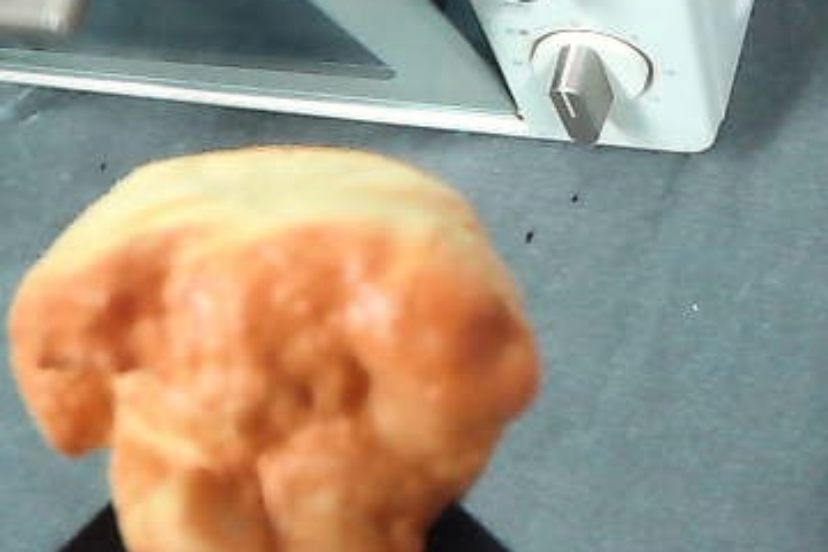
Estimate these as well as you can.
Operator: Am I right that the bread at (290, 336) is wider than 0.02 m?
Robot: yes
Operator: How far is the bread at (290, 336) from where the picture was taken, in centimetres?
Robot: Estimated at 8.0 cm.
